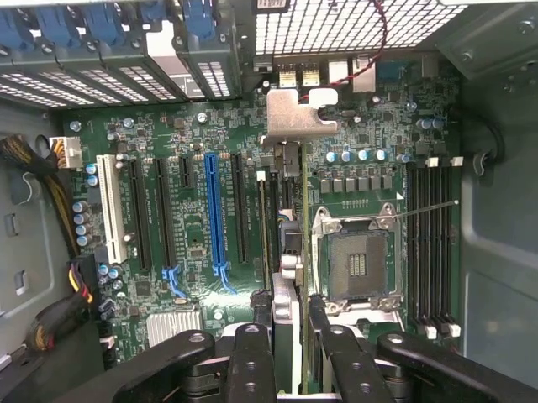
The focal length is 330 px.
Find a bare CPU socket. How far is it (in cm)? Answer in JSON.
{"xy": [353, 260], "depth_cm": 28.1}
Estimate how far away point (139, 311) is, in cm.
27.8
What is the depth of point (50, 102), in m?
0.23
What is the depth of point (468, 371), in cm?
8.3
